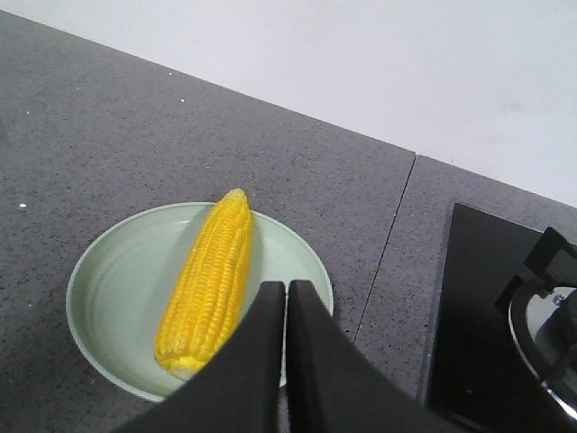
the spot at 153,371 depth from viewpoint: 0.296 m
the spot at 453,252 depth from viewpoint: 0.469 m
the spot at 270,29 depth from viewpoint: 0.619 m
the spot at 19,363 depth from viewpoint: 0.293 m
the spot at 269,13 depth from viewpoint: 0.608 m
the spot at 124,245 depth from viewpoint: 0.369 m
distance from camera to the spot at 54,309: 0.329 m
